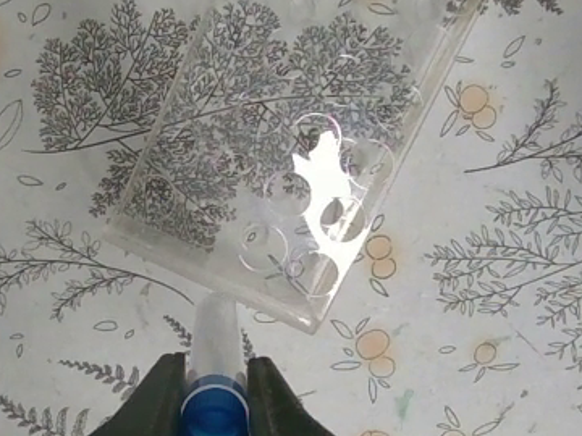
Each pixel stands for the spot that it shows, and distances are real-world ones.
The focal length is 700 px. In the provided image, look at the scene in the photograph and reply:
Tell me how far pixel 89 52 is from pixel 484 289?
0.543 feet

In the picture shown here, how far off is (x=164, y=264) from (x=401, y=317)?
9.0 cm

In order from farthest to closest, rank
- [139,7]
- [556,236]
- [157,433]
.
[556,236] > [139,7] > [157,433]

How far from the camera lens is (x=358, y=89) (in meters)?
0.25

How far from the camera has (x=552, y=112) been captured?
25.8cm

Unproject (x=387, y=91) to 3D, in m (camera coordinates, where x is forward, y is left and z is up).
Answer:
(0.251, -0.033, 0.044)

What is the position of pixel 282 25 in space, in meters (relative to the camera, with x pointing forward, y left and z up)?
(0.245, 0.004, 0.065)

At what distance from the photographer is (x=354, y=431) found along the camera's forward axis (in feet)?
0.87

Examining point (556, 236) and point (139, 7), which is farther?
point (556, 236)

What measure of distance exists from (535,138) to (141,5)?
146 millimetres

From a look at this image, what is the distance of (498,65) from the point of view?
0.834ft

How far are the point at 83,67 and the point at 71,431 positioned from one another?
0.445 feet

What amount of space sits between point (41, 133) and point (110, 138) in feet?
0.08

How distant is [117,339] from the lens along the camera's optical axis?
0.25 meters

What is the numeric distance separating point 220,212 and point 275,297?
0.04m

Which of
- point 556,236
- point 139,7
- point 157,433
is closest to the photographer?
point 157,433

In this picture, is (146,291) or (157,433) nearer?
(157,433)

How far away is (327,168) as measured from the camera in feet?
0.83

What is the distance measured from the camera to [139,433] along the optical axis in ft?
0.31

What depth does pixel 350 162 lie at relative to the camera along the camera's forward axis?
253mm

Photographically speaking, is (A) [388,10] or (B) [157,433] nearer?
(B) [157,433]

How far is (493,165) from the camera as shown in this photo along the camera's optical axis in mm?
258

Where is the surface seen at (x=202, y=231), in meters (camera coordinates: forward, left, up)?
(0.251, 0.032, -0.005)
